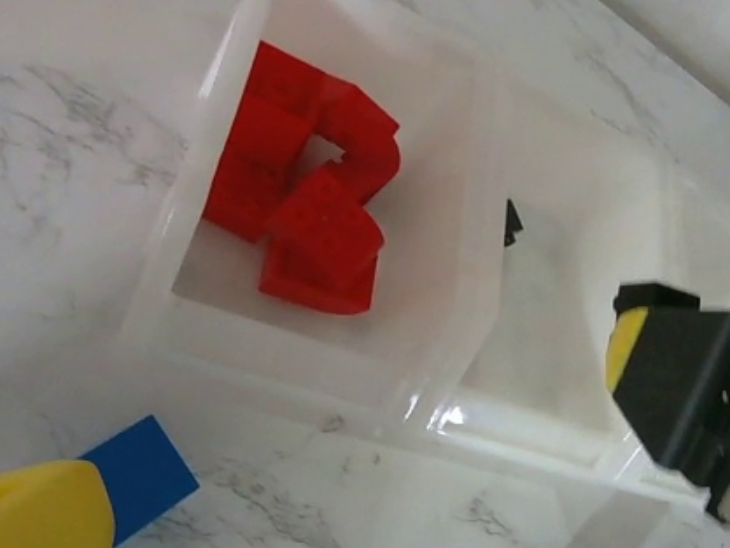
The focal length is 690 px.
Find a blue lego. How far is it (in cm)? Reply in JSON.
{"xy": [146, 475], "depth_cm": 23.4}
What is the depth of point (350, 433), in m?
0.316
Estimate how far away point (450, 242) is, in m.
0.295
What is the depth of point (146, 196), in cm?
30.1
